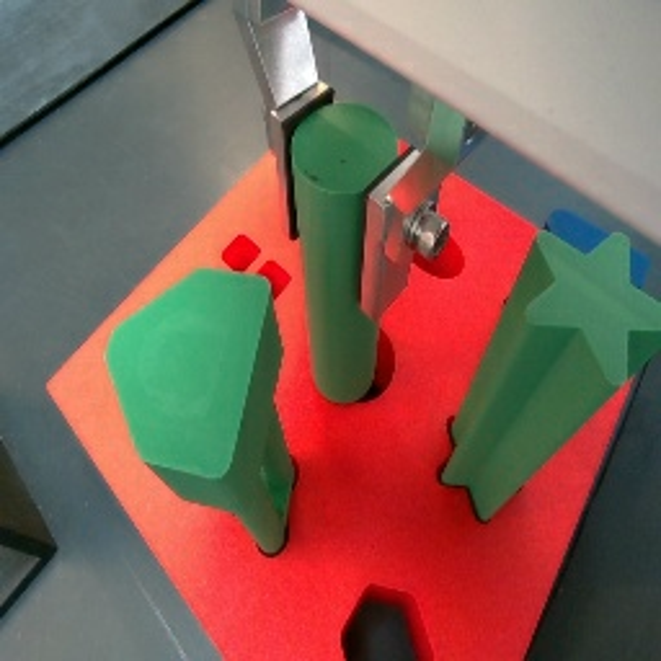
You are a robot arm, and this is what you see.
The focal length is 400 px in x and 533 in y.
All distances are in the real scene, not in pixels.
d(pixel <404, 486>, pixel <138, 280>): 22.6 centimeters
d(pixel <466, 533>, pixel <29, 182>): 39.9 centimeters
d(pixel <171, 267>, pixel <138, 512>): 10.6 centimeters
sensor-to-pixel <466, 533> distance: 16.9 centimeters
